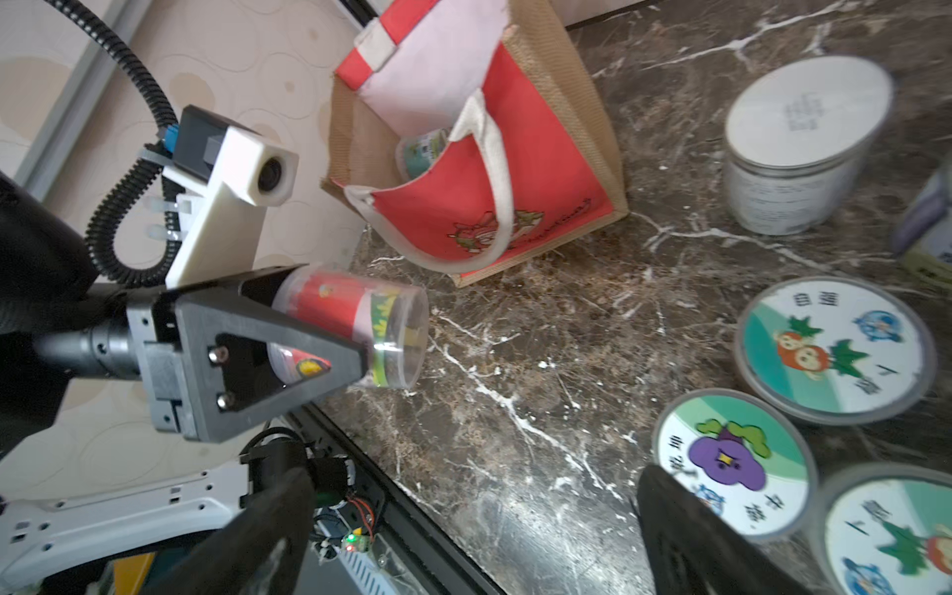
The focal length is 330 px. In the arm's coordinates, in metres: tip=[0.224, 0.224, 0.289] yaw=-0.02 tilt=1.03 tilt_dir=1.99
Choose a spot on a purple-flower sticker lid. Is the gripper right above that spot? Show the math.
Purple-flower sticker lid: pixel (729, 445)
Where the gripper would land: (655, 468)
Gap right in the picture ≈ 0.061 m
Gap up in the picture ≈ 0.015 m
Picture right, in the arm's axes = (cos(yaw), sin(yaw)) = (cos(-0.02), sin(-0.02)) = (1.000, -0.020)
Picture up, in the arm's axes = (-sin(yaw), cos(yaw)) = (0.020, 1.000)
Move = gap right * picture right + gap up * picture up = 0.061 * (1.000, -0.020) + 0.015 * (0.020, 1.000) = (0.061, 0.014) m
Target = tip + move = (0.224, 0.224) + (0.061, 0.014) = (0.285, 0.238) m
Length of the move = sqrt(0.061^2 + 0.014^2) = 0.063 m
Lined up (within 0.02 m)? 0.063 >= 0.02, so no
